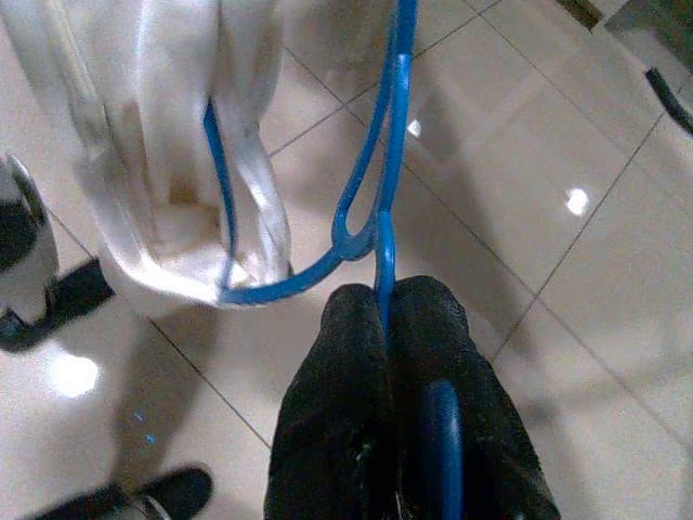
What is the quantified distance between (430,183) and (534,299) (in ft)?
1.10

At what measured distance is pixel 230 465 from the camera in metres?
0.62

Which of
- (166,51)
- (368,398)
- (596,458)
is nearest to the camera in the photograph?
(368,398)

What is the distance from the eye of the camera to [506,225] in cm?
100.1

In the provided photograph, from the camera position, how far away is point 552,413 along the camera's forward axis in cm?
85.7

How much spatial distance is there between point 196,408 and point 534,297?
0.70 metres

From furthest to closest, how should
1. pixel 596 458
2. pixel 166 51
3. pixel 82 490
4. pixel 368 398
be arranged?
pixel 596 458
pixel 82 490
pixel 166 51
pixel 368 398

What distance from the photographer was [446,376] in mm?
64

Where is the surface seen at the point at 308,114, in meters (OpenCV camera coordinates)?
(-0.076, -0.283, 0.888)

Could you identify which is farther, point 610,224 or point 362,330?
point 610,224

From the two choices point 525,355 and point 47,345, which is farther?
point 525,355

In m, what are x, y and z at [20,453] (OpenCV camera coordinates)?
(-0.410, 0.251, 0.556)

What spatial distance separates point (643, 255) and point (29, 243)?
1.23 metres

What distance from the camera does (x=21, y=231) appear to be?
0.36 meters

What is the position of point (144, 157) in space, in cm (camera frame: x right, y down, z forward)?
(-10.5, -5.0, 22.9)

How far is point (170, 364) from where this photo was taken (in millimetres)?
639

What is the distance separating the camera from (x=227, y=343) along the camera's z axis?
2.209ft

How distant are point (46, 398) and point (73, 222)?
0.25 m

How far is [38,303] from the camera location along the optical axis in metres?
0.52

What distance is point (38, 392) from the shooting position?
1.909ft

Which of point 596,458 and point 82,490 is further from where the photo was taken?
point 596,458

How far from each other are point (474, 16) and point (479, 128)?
41.5cm

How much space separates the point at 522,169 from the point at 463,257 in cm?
32.5
